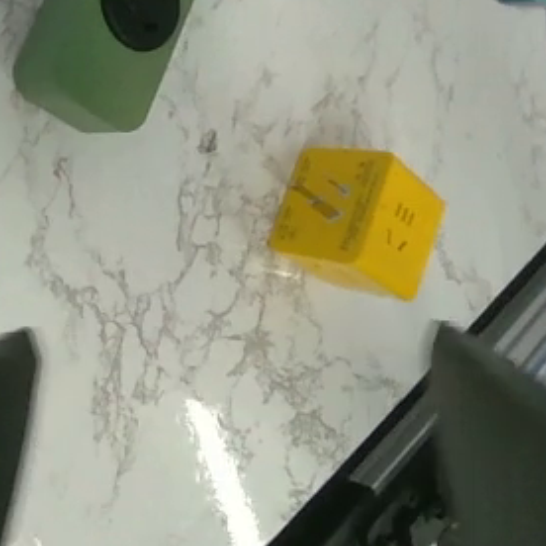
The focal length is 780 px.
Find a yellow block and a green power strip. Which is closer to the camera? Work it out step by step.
Yellow block: pixel (357, 218), depth ≈ 37.2 cm
Green power strip: pixel (111, 18), depth ≈ 28.6 cm
Compare the depths: 28.6 < 37.2
Answer: green power strip
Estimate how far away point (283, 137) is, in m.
0.40
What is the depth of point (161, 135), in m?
0.35
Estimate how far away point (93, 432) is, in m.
0.34
